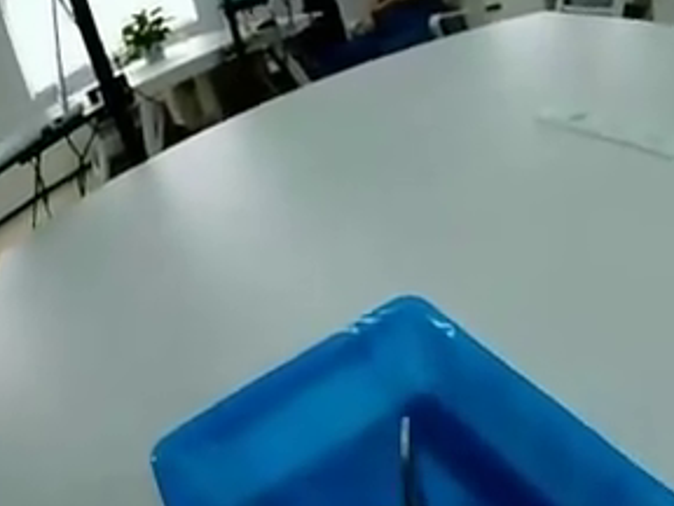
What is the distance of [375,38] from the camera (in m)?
1.99

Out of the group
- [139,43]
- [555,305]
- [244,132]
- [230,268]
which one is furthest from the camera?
[139,43]

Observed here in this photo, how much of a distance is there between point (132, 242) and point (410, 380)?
1.158ft

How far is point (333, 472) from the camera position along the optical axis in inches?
7.58

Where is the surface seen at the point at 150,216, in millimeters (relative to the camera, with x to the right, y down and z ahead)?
(-199, -39, 499)

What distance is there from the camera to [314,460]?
0.19 meters

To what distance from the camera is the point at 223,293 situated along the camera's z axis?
13.17 inches

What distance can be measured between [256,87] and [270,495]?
7.982ft

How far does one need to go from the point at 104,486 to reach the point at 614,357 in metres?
0.27

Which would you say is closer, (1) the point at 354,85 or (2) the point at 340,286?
(2) the point at 340,286

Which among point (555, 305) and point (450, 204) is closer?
point (555, 305)

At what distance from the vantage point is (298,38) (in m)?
2.17

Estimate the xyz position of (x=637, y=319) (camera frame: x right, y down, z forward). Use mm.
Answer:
(148, 33, 210)

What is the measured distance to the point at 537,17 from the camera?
922 mm

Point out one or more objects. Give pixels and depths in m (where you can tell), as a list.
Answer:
- tweezers [406,462]
- container [296,427]: 0.185 m

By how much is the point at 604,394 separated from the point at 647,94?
415 millimetres

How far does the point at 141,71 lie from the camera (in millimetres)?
2337

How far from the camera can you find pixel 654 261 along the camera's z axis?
0.24m
